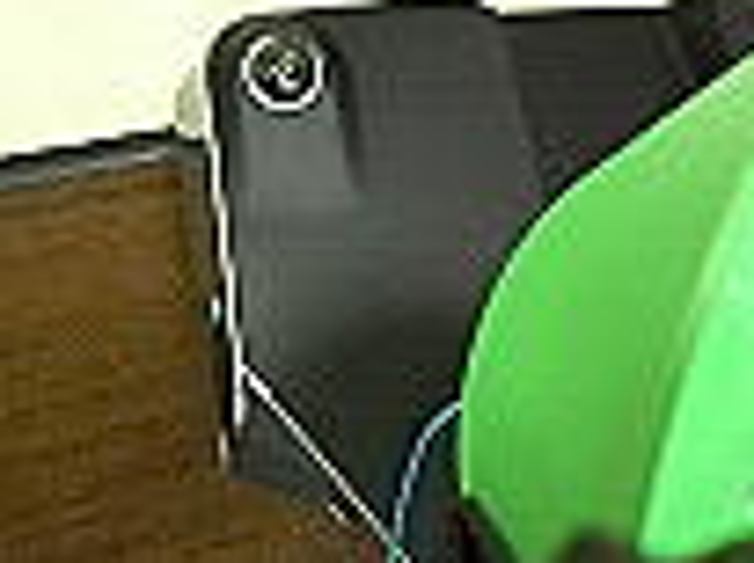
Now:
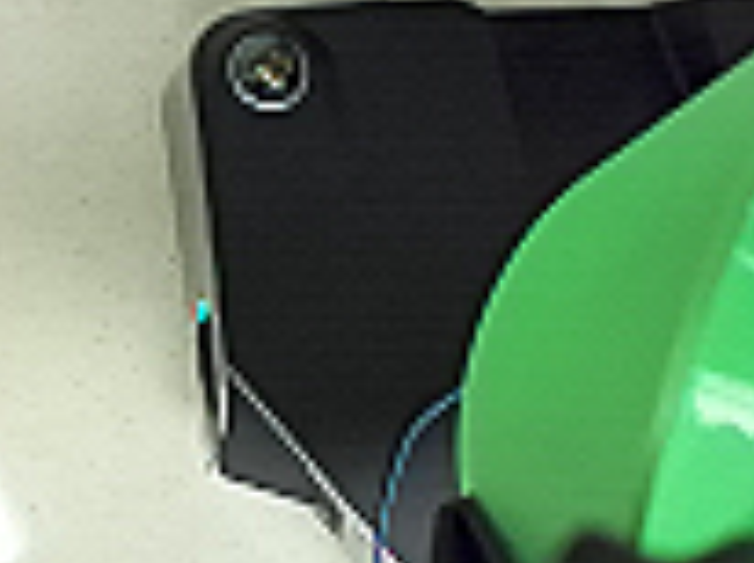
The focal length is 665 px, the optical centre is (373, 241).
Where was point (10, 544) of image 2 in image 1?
out of view
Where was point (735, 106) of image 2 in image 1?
on the gripper
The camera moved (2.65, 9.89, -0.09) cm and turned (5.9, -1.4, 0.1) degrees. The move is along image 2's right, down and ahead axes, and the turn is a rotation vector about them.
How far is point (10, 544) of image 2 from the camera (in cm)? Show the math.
Match in image 1: out of view, so can't triangulate
Depth by eye ≈ 67.1 cm
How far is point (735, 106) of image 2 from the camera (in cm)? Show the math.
Match in image 1: it moves with the camera, so can't triangulate
Depth by eye ≈ 10.8 cm
